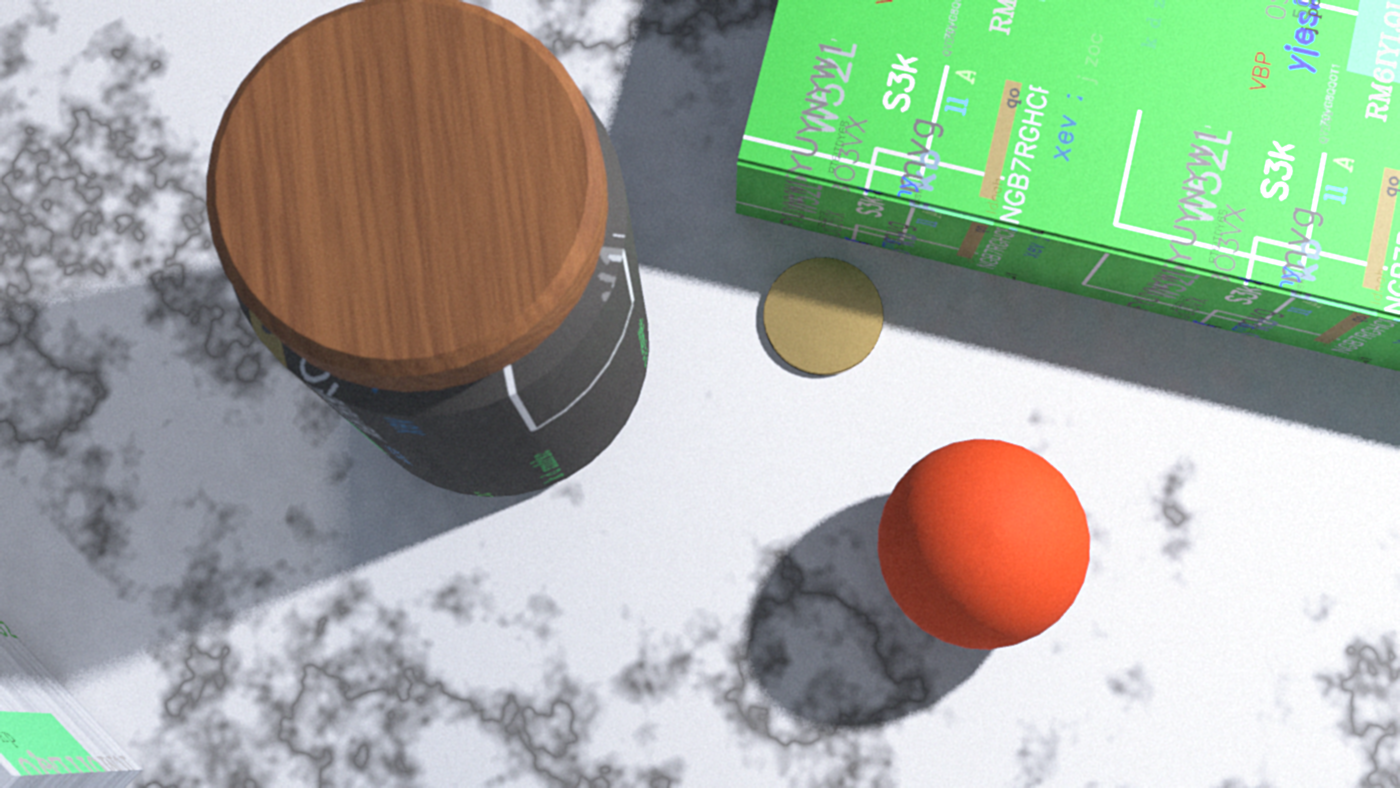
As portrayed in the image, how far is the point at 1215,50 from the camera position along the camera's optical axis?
1.131ft

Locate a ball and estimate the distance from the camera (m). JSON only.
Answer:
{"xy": [984, 544], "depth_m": 0.321}

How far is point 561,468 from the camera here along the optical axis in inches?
13.58

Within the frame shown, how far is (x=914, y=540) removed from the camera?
0.327 m

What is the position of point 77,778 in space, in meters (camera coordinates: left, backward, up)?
(0.111, -0.320, -0.068)

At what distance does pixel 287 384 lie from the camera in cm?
36.8

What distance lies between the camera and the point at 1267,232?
1.108ft

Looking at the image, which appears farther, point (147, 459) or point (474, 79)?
point (147, 459)

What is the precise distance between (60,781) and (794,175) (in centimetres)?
17.1

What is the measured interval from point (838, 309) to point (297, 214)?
14.2 cm

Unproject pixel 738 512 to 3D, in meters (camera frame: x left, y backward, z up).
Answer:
(-0.008, -0.362, -0.024)

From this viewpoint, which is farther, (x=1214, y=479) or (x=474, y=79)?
(x=1214, y=479)

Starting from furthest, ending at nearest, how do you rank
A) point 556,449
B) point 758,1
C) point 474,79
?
1. point 758,1
2. point 556,449
3. point 474,79

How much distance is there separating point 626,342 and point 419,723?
0.315 ft

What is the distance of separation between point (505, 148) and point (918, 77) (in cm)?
11.5

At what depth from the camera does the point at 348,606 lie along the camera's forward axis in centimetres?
36.0

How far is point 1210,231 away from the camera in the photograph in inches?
13.31

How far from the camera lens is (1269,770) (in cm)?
35.2
